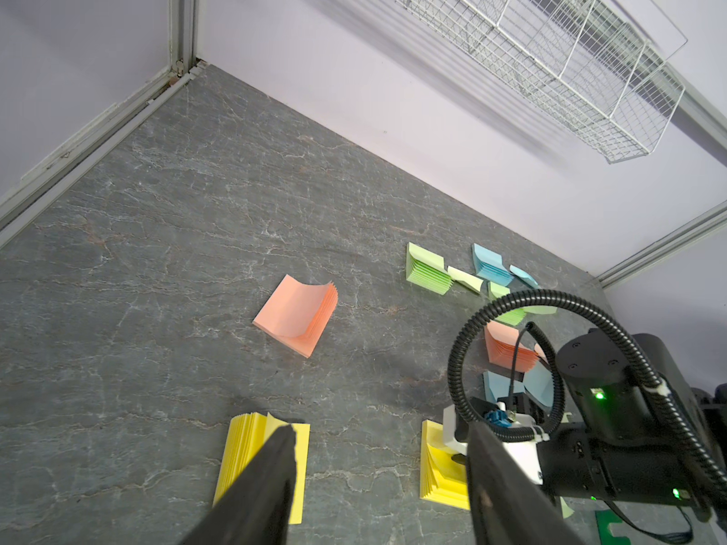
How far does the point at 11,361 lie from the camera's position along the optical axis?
25.8cm

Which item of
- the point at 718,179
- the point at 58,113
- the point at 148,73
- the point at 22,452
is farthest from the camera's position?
the point at 718,179

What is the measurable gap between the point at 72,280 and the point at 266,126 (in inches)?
14.56

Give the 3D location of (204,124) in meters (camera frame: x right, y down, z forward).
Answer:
(-0.248, -0.217, 0.487)

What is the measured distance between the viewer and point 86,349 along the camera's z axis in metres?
0.282

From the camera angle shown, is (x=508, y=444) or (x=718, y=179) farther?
(x=718, y=179)

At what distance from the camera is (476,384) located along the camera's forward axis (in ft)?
1.506

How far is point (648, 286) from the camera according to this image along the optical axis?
79.4 centimetres

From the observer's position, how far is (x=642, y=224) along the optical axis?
30.15 inches

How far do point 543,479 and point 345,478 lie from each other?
0.187m

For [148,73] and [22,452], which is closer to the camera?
[22,452]

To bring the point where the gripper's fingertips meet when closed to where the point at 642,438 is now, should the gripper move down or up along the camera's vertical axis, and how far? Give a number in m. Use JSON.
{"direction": "down", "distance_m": 0.061}

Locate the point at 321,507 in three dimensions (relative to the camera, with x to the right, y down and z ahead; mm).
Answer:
(-39, 211, 297)

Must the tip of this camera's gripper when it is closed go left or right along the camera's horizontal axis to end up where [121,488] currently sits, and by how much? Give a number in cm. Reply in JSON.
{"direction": "left", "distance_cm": 19.1}

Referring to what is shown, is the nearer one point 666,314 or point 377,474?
point 377,474

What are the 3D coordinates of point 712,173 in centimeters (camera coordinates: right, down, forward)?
(78.7, -21.0, 65.6)

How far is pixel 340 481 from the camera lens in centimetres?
31.5

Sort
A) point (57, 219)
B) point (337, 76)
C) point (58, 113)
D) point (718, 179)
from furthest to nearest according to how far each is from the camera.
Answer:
point (718, 179), point (337, 76), point (58, 113), point (57, 219)

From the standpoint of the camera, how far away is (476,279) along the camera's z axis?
58.6 cm

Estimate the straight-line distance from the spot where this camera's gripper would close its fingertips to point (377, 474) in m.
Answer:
0.284

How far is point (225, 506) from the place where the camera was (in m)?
0.065

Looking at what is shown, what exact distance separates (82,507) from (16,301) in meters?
0.175

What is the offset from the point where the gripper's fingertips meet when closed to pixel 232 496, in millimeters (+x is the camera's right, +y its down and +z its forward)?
(-32, -4, -28)

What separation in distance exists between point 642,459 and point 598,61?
2.019 feet

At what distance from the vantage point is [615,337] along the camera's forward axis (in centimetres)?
20.5

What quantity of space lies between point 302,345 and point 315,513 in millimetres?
150

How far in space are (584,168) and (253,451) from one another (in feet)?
2.692
